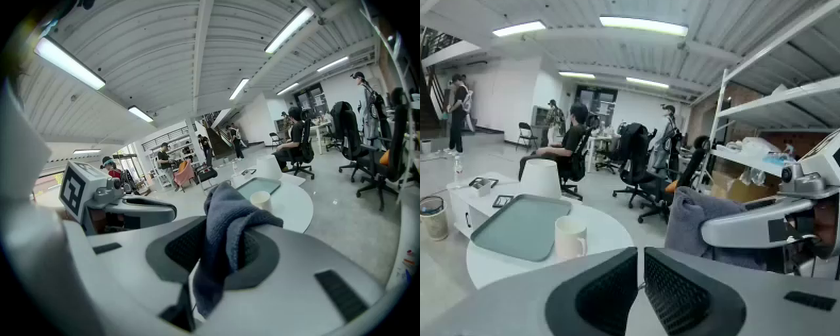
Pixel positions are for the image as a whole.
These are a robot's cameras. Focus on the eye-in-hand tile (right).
Input: how about the mug located at <569, 237>, is it farther than 0.15 metres from the camera
Output: yes
Input: how about the point at <619, 114>, is it farther than 2 metres from the camera
Output: yes
Input: how about the cloth located at <684, 220>, is it farther than 0.07 metres from the camera
Output: yes
Input: how about the point at <721, 160>, is it farther than 1 metre from the camera
Output: yes
Input: how about the point at <637, 140>, is it farther than 1 metre from the camera
Output: yes
